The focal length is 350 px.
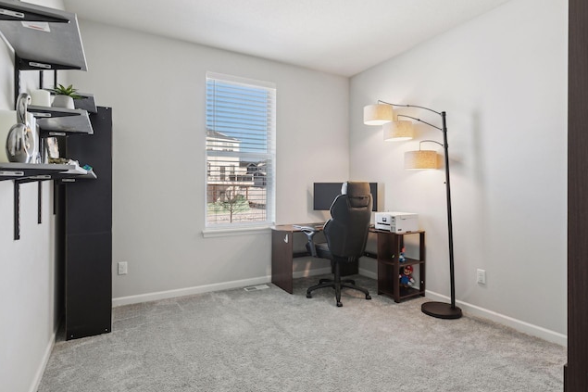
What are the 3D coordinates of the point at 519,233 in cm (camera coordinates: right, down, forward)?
(178, 30, 276)

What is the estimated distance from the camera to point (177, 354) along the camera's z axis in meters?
2.32

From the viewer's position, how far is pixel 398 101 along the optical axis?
3.84m

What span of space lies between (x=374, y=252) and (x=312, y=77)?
2.31m

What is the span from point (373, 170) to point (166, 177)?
2.35 m

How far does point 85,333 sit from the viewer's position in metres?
2.57

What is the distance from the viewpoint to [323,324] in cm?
281

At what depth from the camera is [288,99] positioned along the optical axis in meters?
4.17

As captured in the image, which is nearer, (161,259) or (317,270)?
(161,259)

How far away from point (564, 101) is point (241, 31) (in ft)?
8.94

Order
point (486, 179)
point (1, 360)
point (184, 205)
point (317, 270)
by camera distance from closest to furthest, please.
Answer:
point (1, 360), point (486, 179), point (184, 205), point (317, 270)

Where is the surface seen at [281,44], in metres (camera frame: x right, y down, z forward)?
(-0.13, -1.58, 3.62)

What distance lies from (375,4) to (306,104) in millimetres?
1602

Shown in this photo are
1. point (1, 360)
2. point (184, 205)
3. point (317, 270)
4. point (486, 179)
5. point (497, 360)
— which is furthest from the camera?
point (317, 270)

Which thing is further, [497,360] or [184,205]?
[184,205]

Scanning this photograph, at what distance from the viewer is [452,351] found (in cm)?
236

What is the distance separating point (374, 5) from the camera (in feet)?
9.40

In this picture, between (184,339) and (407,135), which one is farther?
(407,135)

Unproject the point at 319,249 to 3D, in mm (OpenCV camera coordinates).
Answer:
(255, 548, 3549)

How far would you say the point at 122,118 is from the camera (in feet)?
10.7

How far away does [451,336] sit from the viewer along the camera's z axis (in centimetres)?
260

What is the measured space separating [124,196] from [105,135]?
0.80m

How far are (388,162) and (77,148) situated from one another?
3.02 m
